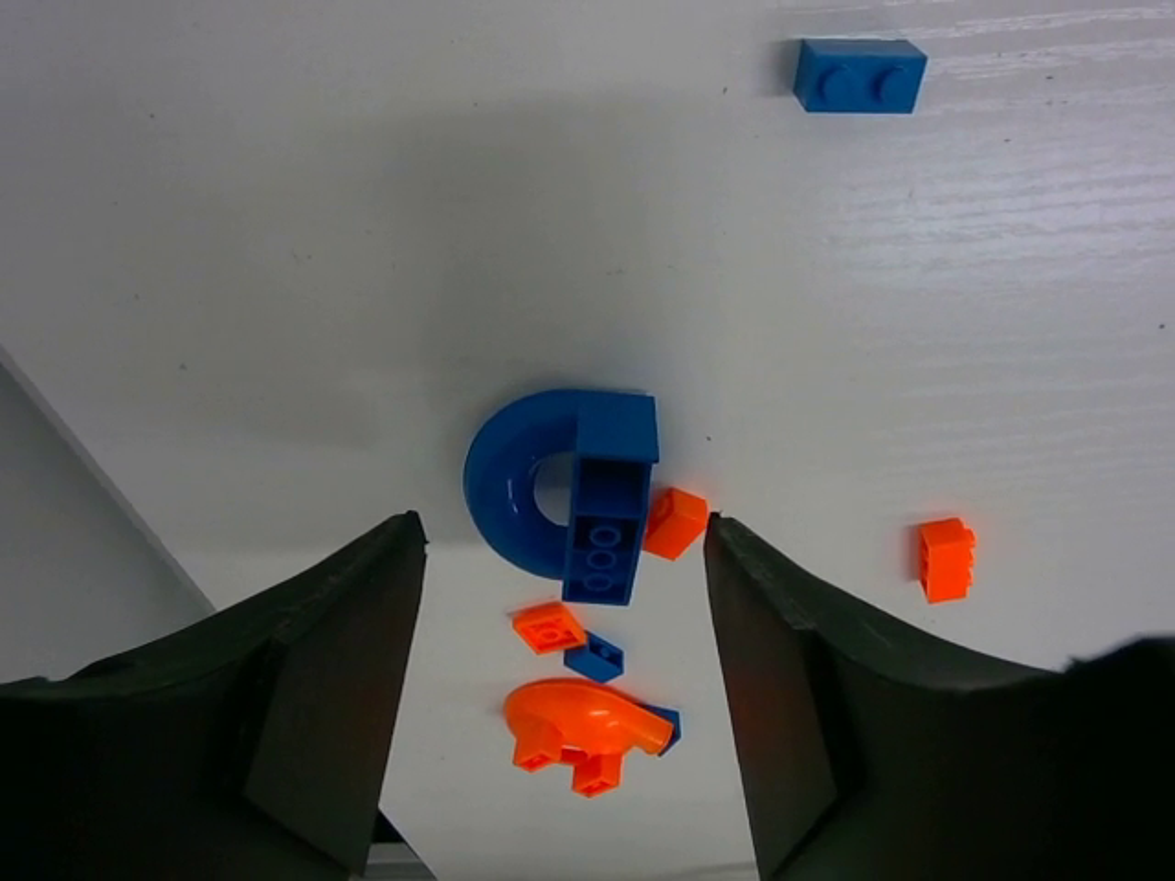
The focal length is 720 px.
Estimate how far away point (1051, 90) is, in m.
0.111
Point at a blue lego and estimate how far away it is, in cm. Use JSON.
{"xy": [841, 74], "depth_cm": 10.1}
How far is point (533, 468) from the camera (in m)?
0.156
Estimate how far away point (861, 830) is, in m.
0.069
